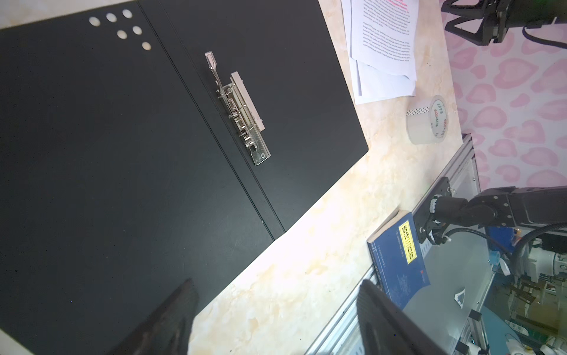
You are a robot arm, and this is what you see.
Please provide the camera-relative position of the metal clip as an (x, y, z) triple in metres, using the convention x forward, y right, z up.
(0.237, -0.049, 0.088)
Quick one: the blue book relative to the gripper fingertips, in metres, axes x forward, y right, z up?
(0.330, 0.253, -0.093)
